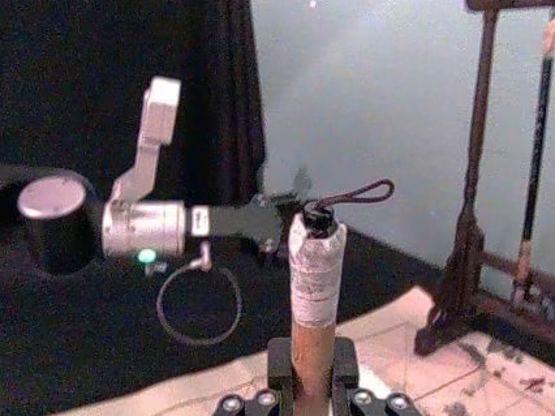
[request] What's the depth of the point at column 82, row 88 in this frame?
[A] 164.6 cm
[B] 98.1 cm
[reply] B
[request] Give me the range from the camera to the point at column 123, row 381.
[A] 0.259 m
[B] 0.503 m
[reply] B
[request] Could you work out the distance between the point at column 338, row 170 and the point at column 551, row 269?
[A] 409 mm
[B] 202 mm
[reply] A
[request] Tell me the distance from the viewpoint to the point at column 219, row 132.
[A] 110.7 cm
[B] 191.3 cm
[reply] A
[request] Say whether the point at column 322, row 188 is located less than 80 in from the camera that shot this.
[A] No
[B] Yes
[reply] B
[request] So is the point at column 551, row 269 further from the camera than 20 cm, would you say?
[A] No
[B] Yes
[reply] B
